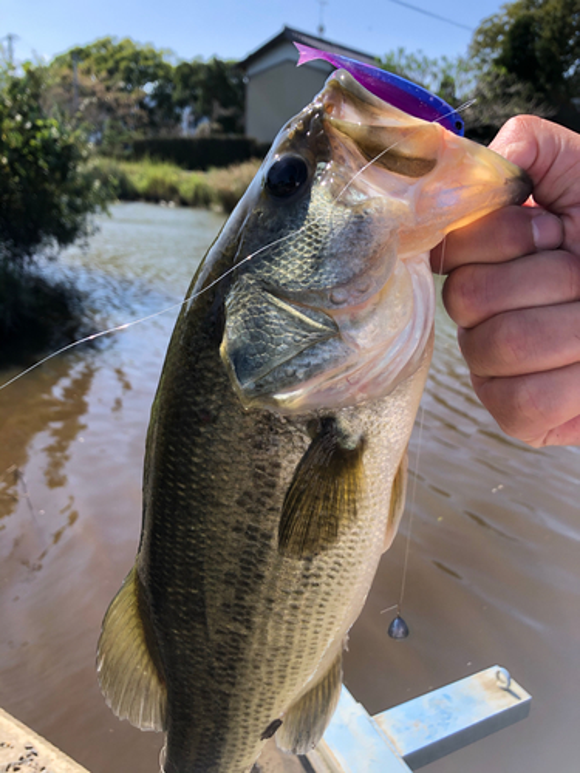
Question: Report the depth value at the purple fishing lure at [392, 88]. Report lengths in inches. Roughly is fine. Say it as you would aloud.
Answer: Twelve inches

